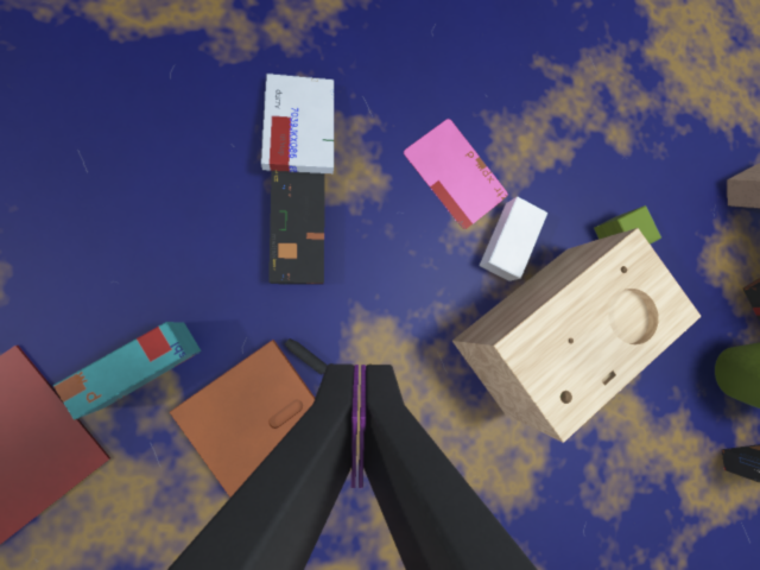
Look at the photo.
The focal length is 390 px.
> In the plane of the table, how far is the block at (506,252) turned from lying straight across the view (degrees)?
65
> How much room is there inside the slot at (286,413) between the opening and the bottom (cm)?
0.4
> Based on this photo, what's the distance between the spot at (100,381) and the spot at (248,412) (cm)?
9.6
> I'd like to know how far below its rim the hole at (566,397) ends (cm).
1.1
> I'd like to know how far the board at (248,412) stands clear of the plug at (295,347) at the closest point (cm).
0.5
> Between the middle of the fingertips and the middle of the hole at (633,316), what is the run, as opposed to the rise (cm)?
20.2
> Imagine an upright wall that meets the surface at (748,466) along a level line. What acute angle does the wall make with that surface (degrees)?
0
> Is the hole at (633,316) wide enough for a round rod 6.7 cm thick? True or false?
false
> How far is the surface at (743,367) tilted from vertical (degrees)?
11
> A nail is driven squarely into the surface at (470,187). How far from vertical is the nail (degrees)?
0
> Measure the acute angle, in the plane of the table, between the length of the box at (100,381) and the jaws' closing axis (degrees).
33
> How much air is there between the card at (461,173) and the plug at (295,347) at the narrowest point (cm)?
16.1
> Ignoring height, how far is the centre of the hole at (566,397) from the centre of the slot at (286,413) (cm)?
18.3
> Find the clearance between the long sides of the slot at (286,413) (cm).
0.9
